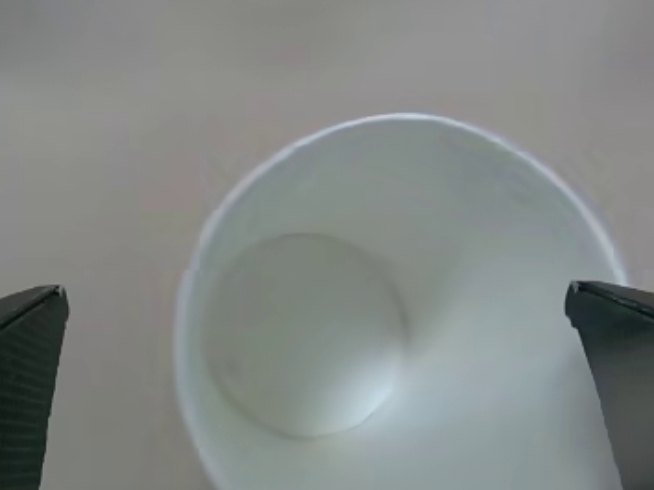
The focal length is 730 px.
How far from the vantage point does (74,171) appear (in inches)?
7.35

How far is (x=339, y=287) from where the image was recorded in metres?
0.192

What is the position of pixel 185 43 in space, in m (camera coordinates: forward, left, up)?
(0.200, 0.040, 0.056)

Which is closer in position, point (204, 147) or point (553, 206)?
point (553, 206)

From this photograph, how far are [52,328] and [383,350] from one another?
113mm

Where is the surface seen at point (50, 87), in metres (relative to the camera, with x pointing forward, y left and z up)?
(0.188, 0.074, 0.042)

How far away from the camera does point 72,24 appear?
0.631 feet

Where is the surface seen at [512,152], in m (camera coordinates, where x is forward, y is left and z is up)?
(0.133, -0.033, 0.017)

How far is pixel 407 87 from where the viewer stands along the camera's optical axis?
215mm

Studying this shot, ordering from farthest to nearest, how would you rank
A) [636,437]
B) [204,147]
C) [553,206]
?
[204,147], [553,206], [636,437]

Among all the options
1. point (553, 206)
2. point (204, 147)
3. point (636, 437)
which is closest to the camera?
point (636, 437)

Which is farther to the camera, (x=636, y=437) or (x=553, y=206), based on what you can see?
(x=553, y=206)

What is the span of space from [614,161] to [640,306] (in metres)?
0.150

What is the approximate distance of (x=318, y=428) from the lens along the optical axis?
7.28 inches

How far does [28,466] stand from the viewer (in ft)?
0.274

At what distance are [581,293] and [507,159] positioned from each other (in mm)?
37

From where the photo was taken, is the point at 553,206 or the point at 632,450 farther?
the point at 553,206

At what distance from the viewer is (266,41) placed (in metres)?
0.206

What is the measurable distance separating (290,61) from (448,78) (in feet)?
0.155

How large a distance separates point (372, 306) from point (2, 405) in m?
0.128

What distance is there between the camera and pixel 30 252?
180mm

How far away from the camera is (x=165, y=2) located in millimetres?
200
